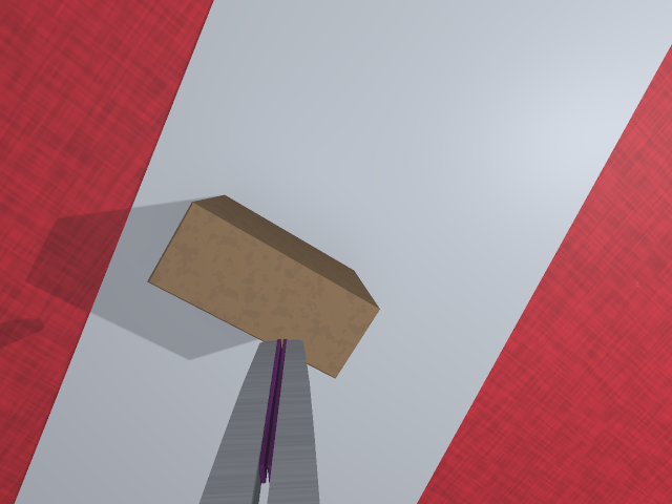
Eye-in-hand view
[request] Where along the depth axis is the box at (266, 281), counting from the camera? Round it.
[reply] 15 cm.
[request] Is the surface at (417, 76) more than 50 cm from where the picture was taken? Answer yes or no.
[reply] No.
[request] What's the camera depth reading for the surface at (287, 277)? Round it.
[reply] 15 cm.
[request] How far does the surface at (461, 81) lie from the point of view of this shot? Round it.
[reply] 21 cm.
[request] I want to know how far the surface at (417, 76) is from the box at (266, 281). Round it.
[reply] 14 cm.
